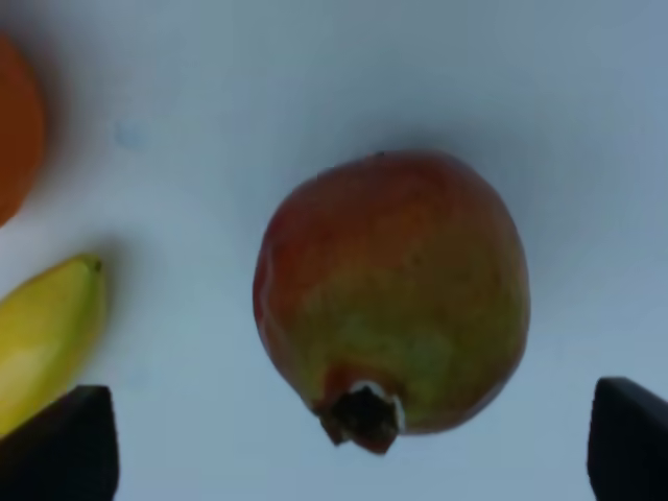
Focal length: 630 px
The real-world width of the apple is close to 8 centimetres.
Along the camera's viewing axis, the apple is 15 centimetres out.
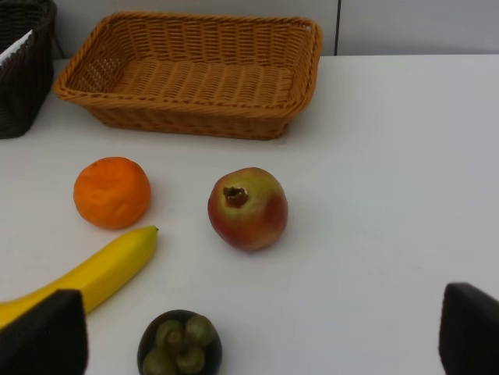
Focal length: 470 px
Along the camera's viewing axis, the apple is 40 centimetres out.
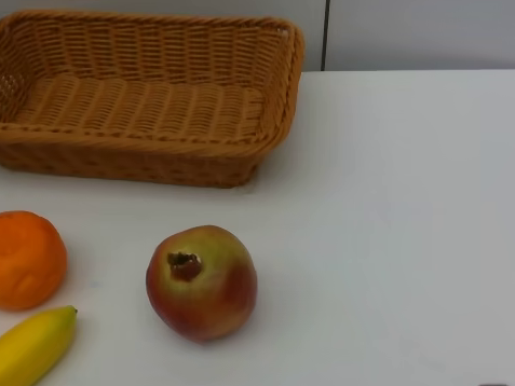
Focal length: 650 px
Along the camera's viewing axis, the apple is 40 centimetres out.
